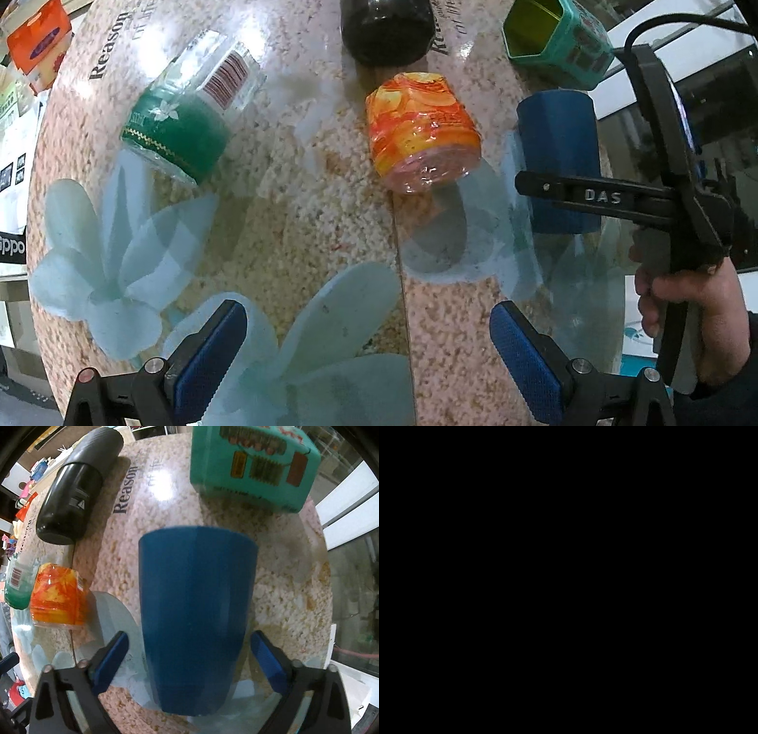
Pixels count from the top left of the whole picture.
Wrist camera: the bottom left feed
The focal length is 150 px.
### Need to know the nearer one: the speckled round table at <282, 584> or the dark blue cup at <196, 614>.
the dark blue cup

### Need to know the nearer one: pixel <77, 549> or pixel <187, 716>.
pixel <187, 716>

### Need to know the nearer one: pixel <93, 658> or pixel <137, 593>.
pixel <93, 658>

### How far away from the viewer does pixel <79, 621> sit?
~110 millimeters

